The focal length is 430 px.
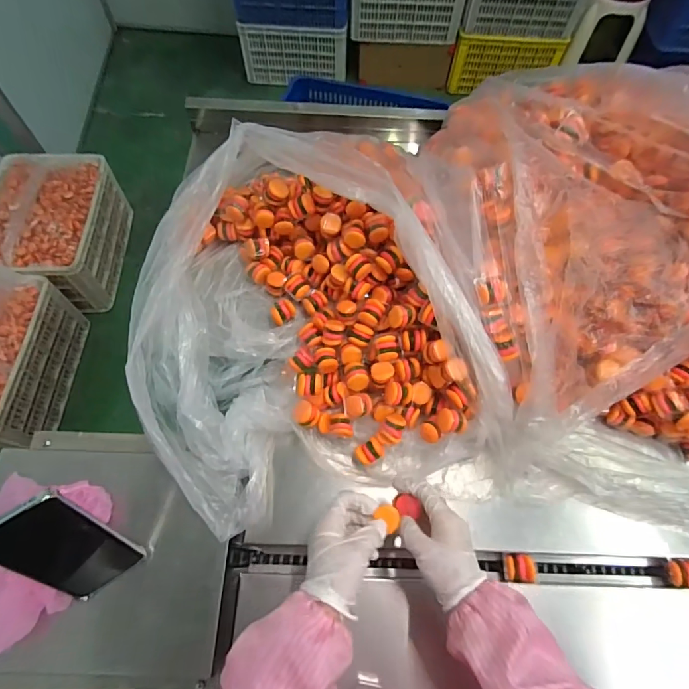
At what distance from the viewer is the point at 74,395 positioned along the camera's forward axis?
1.409 metres

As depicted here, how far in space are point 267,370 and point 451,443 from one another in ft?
0.855

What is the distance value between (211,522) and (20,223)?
1327 mm

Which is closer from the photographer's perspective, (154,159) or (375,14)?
(375,14)

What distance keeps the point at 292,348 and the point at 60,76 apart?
73.00 inches

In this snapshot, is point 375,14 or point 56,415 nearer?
point 56,415

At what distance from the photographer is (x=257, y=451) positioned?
0.535 metres

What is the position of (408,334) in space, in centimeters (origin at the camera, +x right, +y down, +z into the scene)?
(8.6, -1.4, 58.3)

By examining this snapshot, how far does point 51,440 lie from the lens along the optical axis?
59.6 centimetres

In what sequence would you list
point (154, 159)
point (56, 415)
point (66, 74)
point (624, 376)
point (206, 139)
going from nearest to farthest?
point (624, 376) → point (206, 139) → point (56, 415) → point (66, 74) → point (154, 159)

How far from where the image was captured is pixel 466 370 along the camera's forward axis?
52.2 cm

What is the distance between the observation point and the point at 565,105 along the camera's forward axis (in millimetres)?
614

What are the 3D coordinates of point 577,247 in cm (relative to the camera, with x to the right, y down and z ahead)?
(26.4, -10.9, 49.1)

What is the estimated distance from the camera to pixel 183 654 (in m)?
0.489

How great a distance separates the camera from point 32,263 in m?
1.298

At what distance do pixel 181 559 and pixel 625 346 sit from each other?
0.594 metres

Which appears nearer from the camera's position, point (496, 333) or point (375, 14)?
point (496, 333)

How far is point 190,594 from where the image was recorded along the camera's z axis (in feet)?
1.639

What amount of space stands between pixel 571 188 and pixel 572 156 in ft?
0.302

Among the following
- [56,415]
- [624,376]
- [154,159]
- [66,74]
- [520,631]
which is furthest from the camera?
[154,159]

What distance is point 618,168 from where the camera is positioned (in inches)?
22.30

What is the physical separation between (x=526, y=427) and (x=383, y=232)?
1.021 ft

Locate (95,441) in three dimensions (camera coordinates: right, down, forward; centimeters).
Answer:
(-34.6, 13.5, 60.1)
